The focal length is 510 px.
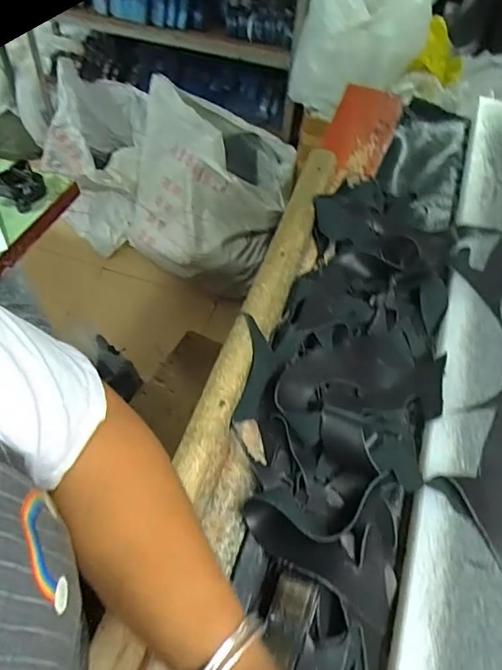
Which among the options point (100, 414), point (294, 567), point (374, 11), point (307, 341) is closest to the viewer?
point (100, 414)

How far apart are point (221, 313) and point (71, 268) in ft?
1.951

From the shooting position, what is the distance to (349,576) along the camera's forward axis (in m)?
0.445

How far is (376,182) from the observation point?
0.766 meters

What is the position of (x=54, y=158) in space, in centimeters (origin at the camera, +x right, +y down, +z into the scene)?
(-63.0, -56.4, 163.5)

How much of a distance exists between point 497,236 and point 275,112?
46.97 inches

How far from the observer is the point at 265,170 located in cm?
171.3

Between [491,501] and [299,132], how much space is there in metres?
1.388

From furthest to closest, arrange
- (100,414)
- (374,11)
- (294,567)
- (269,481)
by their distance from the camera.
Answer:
(374,11) > (269,481) > (294,567) > (100,414)

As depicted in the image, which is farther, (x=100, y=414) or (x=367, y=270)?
(x=367, y=270)

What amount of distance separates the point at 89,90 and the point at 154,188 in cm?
35.2

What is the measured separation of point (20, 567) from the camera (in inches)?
9.23

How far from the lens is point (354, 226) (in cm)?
70.7

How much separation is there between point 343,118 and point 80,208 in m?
1.070

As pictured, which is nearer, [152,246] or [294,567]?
[294,567]

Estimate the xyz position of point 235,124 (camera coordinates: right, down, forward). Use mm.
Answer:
(-50, -682, 1654)

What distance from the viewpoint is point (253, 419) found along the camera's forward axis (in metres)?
0.535

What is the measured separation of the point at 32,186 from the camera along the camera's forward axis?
105.3 centimetres

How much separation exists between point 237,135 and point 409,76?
551 mm

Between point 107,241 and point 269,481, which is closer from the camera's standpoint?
point 269,481

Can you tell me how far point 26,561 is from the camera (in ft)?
0.785

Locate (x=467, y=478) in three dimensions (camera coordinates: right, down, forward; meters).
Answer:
(0.211, 0.139, 0.496)

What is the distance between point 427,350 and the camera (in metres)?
0.635
